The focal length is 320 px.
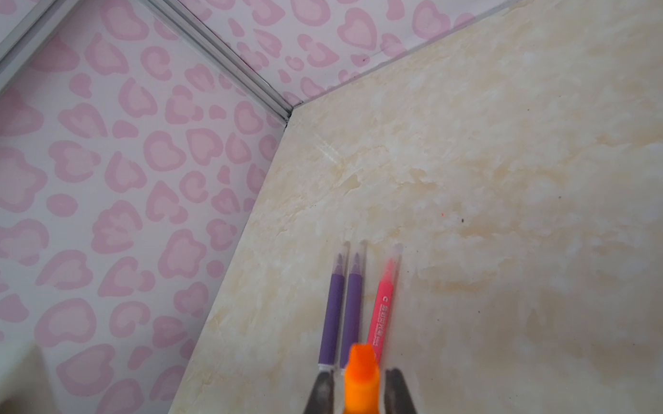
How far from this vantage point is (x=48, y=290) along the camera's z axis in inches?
20.61

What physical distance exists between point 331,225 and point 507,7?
0.354 meters

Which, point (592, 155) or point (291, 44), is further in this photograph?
point (291, 44)

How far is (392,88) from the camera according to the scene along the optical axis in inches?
19.64

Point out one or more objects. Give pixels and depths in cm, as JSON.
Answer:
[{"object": "pink pen", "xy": [381, 312], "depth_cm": 31.4}]

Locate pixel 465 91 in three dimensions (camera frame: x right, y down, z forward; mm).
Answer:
(167, -134, 384)

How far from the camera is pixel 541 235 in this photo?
0.250 m

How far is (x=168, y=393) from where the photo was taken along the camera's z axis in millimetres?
618

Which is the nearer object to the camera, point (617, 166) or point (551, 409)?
point (551, 409)

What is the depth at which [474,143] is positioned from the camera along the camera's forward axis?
0.338m

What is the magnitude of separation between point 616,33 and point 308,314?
1.381ft

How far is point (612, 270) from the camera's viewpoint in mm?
207

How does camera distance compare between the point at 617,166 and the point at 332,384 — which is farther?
the point at 617,166

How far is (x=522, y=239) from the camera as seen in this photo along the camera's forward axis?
0.850ft

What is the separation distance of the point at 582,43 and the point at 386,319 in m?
0.321

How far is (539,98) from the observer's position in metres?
0.307

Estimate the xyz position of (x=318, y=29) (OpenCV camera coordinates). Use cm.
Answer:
(-2.1, -29.7, 58.0)

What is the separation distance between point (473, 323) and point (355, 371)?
220 millimetres
